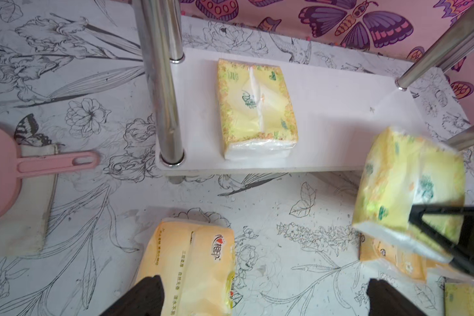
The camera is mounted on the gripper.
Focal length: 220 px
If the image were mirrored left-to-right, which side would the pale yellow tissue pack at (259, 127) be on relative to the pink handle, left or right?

left

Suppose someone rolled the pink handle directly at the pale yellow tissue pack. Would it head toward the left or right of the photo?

right

